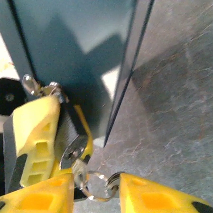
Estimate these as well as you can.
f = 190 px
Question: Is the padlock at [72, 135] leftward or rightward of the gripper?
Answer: left

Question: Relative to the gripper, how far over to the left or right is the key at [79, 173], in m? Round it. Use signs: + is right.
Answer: -0.01

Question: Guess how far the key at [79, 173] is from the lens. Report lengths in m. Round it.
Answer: 0.10

